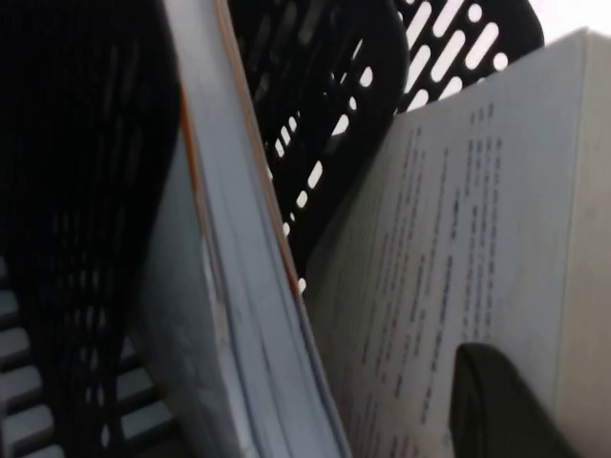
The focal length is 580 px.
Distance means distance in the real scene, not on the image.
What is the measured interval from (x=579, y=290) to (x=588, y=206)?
1.4cm

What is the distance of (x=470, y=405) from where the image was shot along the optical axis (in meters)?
0.097

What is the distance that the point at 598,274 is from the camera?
0.096m

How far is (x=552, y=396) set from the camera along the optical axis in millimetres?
92

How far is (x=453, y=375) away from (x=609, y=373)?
0.089 ft

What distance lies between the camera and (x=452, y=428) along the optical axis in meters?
0.114

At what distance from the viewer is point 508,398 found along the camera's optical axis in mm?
88

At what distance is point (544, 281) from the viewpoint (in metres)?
0.100

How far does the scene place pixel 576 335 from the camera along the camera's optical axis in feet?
0.309

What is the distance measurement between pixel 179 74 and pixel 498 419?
97 millimetres

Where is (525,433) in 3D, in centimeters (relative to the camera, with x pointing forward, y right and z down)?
(7.9, 3.0, 2.6)

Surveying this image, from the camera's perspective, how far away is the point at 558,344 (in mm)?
94

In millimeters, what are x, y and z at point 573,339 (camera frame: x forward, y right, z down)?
(94, 44, 16)

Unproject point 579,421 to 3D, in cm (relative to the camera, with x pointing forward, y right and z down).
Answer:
(9.3, 4.4, 2.9)

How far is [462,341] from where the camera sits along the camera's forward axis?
119 mm
